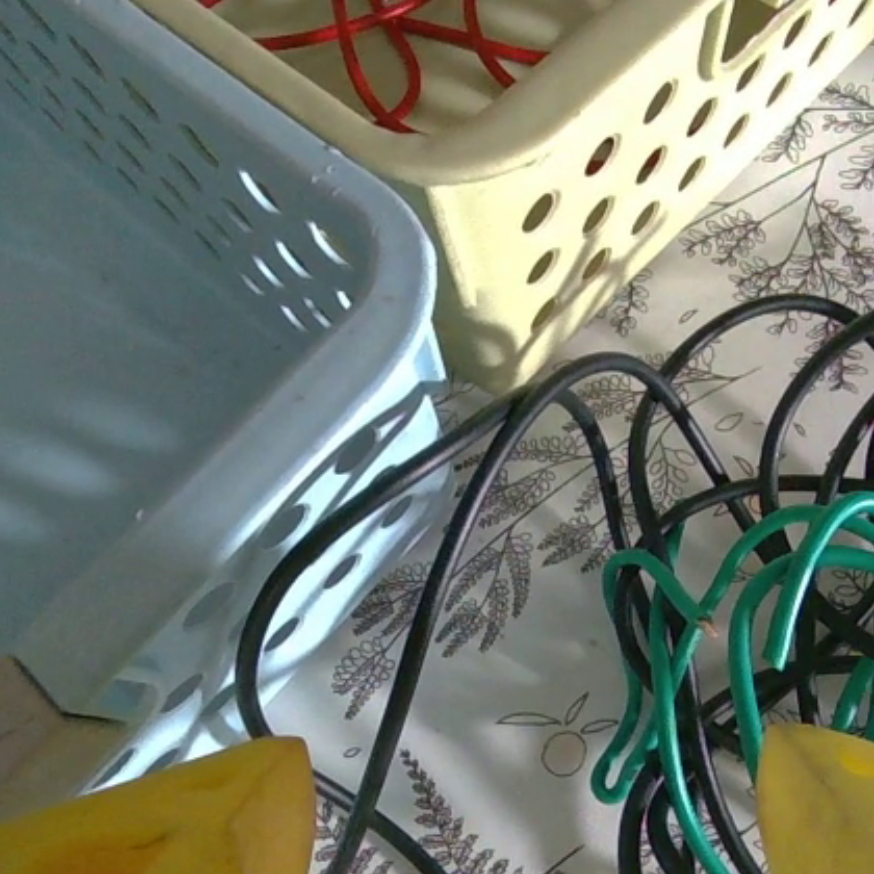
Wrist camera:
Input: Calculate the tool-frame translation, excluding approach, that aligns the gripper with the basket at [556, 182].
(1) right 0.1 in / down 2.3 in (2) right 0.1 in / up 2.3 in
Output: (2)
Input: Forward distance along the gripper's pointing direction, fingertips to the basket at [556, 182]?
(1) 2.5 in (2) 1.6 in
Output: (1)
